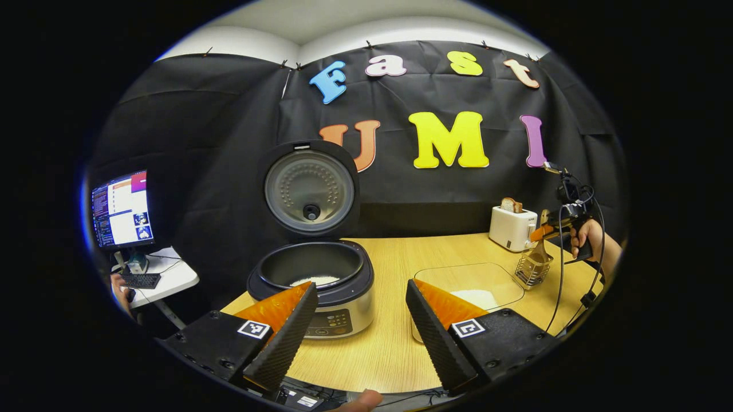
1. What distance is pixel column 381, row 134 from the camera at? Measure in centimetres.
75.2 centimetres
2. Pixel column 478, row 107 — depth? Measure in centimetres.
55.2 centimetres
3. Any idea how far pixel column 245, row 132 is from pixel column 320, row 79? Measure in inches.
21.7 inches
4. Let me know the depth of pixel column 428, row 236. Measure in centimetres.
77.4 centimetres
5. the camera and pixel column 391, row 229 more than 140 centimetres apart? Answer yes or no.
No
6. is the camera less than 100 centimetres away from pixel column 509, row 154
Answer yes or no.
Yes
